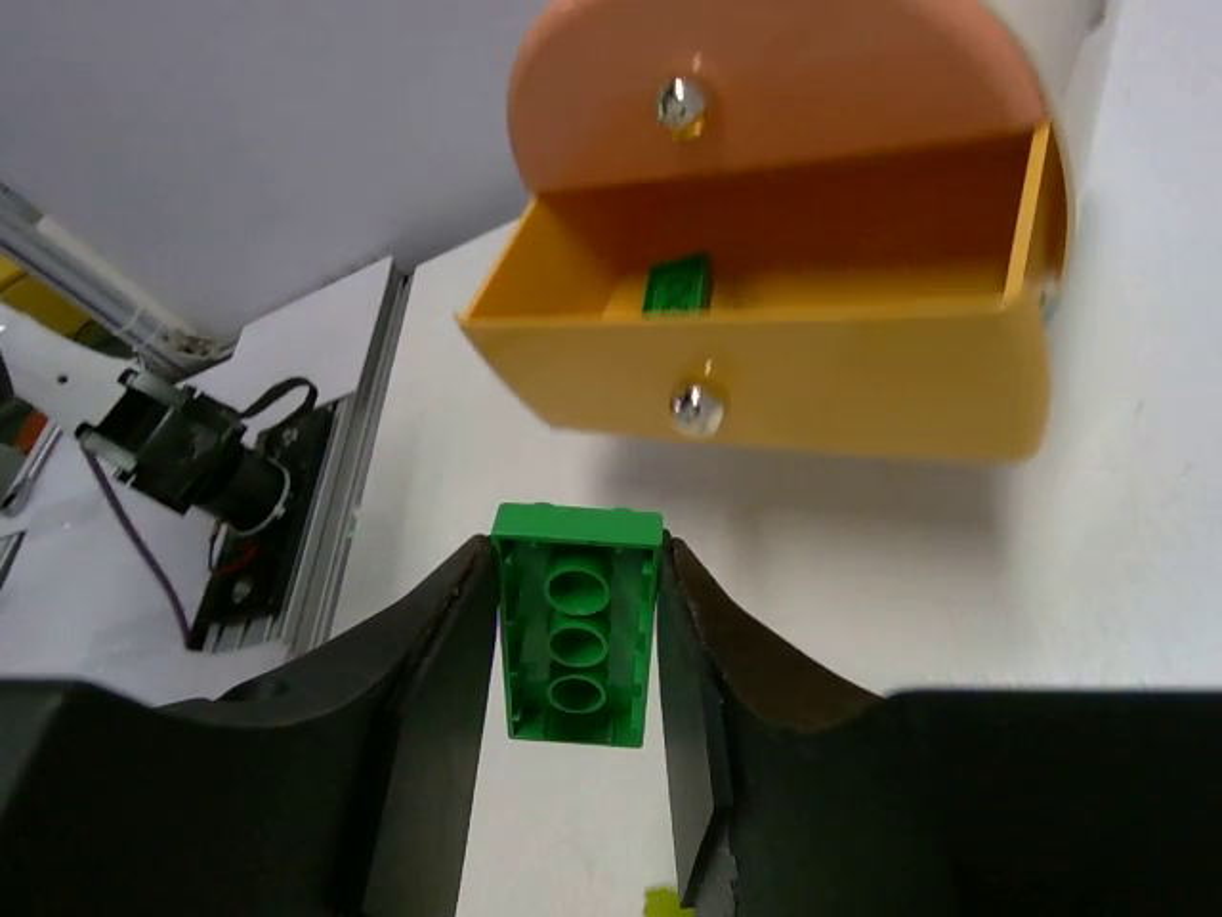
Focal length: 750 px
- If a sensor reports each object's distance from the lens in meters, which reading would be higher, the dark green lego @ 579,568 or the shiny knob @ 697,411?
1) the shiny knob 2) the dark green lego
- 1
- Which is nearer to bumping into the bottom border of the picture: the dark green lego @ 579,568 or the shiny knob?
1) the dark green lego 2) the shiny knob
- 1
